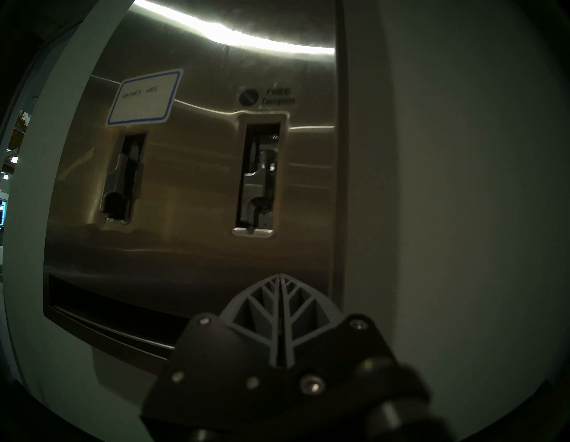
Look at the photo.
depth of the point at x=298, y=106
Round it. 0.17 m.
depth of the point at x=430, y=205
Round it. 0.21 m.
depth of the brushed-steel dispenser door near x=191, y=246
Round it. 0.17 m.
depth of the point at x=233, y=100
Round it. 0.18 m.
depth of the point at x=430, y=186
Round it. 0.21 m.
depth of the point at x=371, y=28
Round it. 0.25 m.
